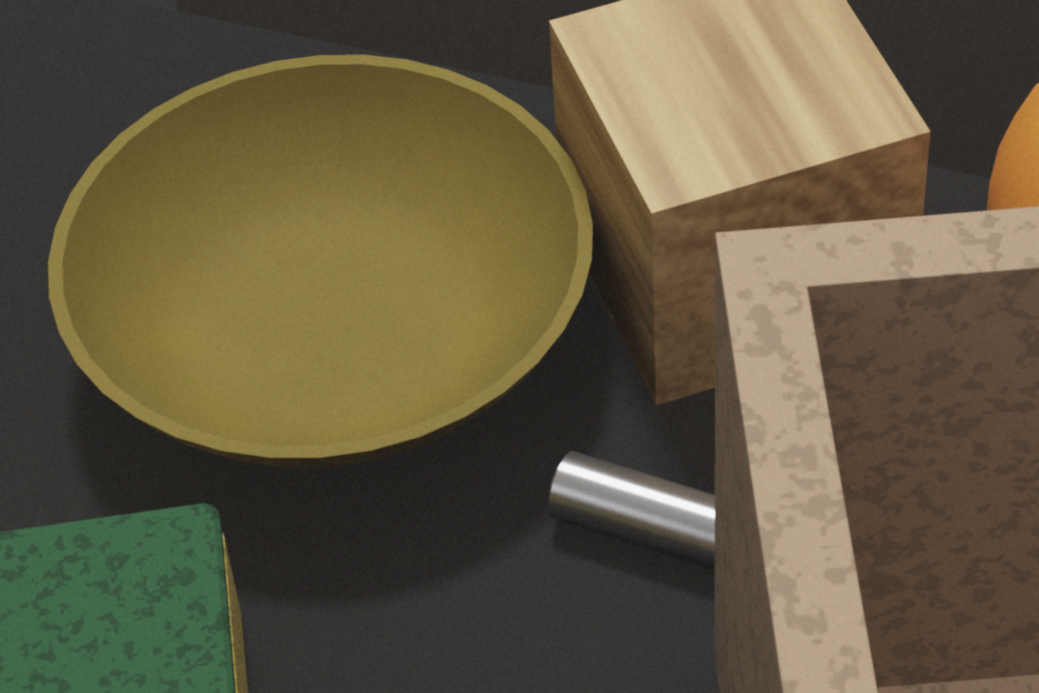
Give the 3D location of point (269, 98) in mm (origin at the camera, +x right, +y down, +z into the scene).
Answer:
(-55, -55, 611)

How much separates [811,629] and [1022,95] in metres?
0.593

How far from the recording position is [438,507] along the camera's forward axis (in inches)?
22.20

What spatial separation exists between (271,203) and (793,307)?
20.4 centimetres

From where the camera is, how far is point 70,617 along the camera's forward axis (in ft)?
1.668

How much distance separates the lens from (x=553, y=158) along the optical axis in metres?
0.587

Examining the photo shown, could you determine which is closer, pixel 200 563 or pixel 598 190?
pixel 200 563

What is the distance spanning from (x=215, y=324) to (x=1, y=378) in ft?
0.155

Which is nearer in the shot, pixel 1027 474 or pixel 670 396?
pixel 1027 474

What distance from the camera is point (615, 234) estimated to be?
1.865 feet

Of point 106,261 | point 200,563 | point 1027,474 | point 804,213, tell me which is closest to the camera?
point 1027,474

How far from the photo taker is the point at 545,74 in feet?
3.383

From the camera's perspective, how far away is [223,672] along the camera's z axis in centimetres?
49.9

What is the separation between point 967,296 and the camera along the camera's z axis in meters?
0.442

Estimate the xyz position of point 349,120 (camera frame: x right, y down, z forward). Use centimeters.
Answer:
(-3.8, -5.0, 61.3)

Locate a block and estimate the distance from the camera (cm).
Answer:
(721, 150), 54.4 cm

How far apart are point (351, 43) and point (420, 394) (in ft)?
1.621

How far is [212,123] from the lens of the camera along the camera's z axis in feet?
1.995
